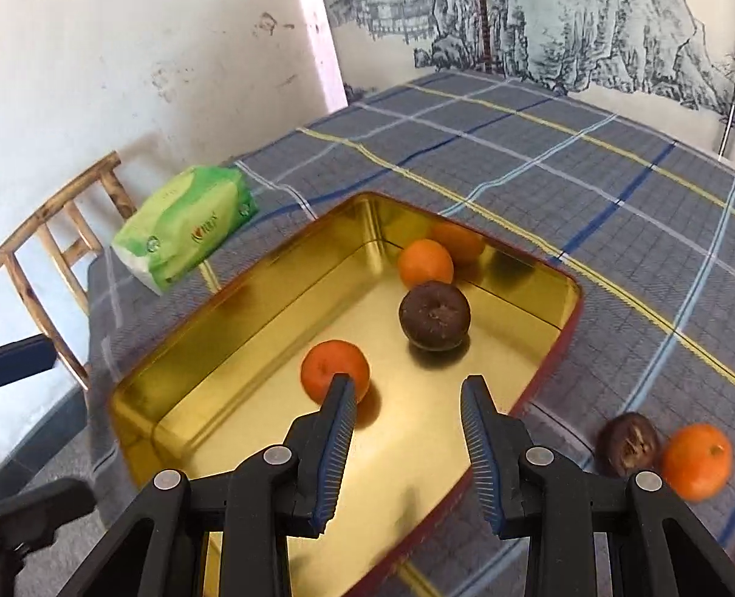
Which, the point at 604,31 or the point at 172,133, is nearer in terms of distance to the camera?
the point at 604,31

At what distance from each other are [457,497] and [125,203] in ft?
2.792

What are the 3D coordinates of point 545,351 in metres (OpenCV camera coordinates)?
(0.106, 0.033, 0.205)

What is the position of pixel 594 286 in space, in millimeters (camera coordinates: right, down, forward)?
(159, -7, 229)

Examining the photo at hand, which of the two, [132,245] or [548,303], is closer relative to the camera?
[548,303]

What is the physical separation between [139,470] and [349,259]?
21.1cm

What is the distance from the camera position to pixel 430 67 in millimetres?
740

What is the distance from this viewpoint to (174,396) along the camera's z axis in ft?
0.731

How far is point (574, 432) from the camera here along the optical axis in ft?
0.555

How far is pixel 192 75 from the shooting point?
77.5 cm

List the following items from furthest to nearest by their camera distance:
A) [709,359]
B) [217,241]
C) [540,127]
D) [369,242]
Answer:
[540,127], [217,241], [369,242], [709,359]

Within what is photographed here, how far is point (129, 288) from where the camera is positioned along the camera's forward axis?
34.1 cm

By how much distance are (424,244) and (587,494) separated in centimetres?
19.6

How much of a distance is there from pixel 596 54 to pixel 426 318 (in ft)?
2.018

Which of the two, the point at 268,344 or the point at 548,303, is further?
the point at 268,344

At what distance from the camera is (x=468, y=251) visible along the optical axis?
23.1cm

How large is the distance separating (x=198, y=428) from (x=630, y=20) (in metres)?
0.768

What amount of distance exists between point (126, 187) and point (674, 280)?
1100 millimetres

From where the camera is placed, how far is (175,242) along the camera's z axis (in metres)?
0.303

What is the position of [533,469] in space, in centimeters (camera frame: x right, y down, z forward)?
(3.5, 3.8, 6.9)

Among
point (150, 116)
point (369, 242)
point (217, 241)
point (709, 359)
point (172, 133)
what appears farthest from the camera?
point (172, 133)

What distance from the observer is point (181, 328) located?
0.689 feet

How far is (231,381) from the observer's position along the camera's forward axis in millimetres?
237
